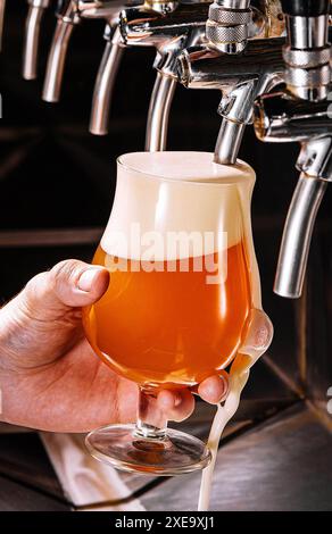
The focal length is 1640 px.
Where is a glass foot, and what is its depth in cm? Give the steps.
Pixel: (148, 451)
Edges: (85, 442), (210, 458)
Apparent size = √((210 - 85)² + (458 - 442)²) = 126 px
Actual size ≈ 6.7 cm
Distance = focal length · actual size / apparent size = 1640 · 6.7 / 126 = 87.2 cm
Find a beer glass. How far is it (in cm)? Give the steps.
Pixel: (172, 293)
Edges: (144, 470), (192, 152)
Apparent size = √((192 - 144)² + (470 - 152)²) = 322 px
Actual size ≈ 16.3 cm
Distance = focal length · actual size / apparent size = 1640 · 16.3 / 322 = 83.0 cm
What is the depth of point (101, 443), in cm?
87.8
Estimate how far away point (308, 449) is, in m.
1.309
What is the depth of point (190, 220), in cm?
82.4
